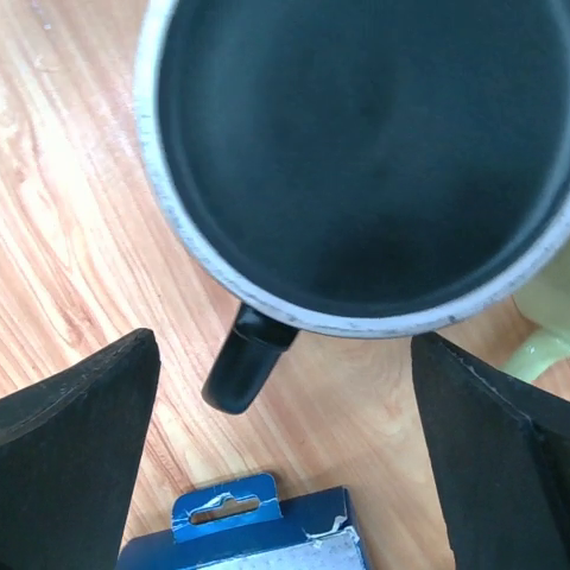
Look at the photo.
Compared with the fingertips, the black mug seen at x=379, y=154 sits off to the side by 2.5cm to the right.
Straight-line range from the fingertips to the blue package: 12.0cm.
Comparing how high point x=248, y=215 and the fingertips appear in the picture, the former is higher.
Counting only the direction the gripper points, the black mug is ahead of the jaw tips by 0.9cm.
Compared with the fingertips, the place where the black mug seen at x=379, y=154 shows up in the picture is higher.
